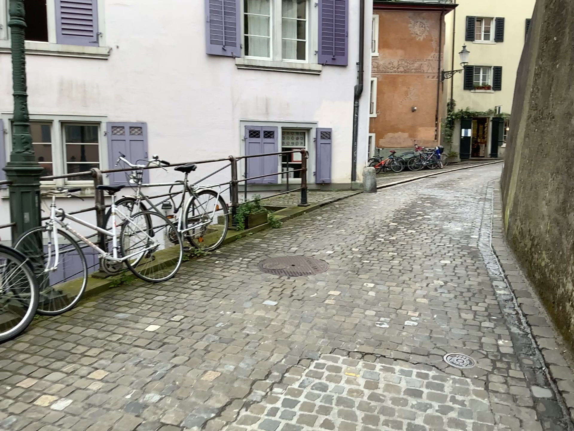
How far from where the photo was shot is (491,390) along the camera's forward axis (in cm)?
253

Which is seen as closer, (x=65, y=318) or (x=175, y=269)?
(x=65, y=318)

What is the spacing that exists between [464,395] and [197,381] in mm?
1419

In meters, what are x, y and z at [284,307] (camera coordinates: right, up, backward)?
(0.02, -0.70, -3.64)

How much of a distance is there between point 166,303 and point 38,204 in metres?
1.20

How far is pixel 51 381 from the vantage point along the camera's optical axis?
2582 mm

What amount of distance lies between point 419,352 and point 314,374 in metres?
0.72

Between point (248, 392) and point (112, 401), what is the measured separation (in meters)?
0.69

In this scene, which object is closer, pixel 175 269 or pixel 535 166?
pixel 535 166

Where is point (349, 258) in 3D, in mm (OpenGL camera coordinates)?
(703, -441, -4965)

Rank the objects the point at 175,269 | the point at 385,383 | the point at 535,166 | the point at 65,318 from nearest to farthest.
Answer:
the point at 385,383
the point at 65,318
the point at 535,166
the point at 175,269

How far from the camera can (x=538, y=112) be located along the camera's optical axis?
4.09m

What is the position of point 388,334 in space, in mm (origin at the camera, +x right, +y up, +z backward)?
(708, -795, -3195)

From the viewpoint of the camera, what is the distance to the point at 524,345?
9.86 feet

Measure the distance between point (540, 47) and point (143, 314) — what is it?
3.87 metres

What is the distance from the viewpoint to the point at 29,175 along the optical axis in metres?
3.47

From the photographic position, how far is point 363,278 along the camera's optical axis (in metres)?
4.33

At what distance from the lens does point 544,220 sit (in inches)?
145

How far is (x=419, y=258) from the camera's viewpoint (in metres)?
4.94

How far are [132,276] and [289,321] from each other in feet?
5.59

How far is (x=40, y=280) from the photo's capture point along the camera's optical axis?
345cm

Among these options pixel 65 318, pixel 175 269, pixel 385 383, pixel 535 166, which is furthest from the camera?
pixel 175 269
